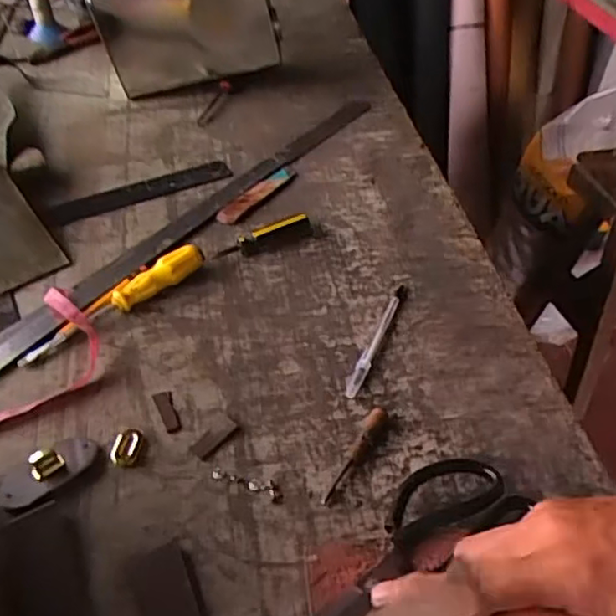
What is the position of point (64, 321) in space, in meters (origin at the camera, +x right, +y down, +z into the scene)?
(-0.235, 0.013, 0.632)

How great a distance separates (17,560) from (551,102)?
91.46 inches

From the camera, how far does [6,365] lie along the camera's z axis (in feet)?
1.995

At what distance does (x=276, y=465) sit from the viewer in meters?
0.531

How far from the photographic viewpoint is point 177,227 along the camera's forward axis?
747mm

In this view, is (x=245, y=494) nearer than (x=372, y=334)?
Yes

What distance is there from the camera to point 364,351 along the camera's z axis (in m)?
0.621

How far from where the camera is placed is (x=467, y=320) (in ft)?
2.135

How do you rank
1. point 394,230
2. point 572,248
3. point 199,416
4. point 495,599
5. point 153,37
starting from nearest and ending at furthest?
point 495,599 < point 199,416 < point 394,230 < point 153,37 < point 572,248

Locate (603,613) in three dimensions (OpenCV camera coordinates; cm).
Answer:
(12.7, 13.1, 28.1)

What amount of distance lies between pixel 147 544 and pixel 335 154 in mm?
560

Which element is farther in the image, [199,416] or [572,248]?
[572,248]

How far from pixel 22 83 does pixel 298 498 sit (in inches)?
33.34

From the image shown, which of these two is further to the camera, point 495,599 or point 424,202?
point 424,202

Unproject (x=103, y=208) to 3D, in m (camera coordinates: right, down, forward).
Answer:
(-0.250, -0.121, 0.799)

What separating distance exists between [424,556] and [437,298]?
288mm

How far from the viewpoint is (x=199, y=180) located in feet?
2.744

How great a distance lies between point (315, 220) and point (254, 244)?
0.287 feet

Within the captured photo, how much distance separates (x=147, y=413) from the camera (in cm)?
57.4

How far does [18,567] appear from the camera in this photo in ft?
1.550

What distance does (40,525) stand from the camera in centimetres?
49.5

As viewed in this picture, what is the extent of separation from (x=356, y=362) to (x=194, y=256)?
0.209 metres

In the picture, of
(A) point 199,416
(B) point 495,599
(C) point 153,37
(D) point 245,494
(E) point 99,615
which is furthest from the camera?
(C) point 153,37
